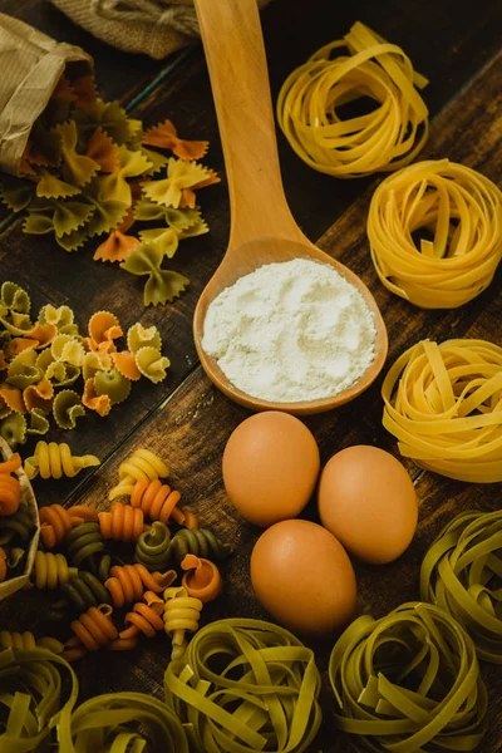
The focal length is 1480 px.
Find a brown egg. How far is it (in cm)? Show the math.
Location: (270, 467)
Opposite edges: (262, 526), (277, 411)
Span in the image = √((277 - 262)² + (526 - 411)²) = 116 px
True span ≈ 5.3 cm
Distance = focal length · true span / span in the image = 1480 · 5.3 / 116 = 67.6 cm
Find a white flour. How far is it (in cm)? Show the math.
Location: (291, 333)
Opposite edges: (203, 330), (375, 334)
Span in the image = √((375 - 203)² + (334 - 330)²) = 172 px
True span ≈ 8.2 cm
Distance = focal length · true span / span in the image = 1480 · 8.2 / 172 = 70.6 cm
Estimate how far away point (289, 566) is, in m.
0.647
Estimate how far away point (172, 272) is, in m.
0.745
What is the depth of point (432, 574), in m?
0.681
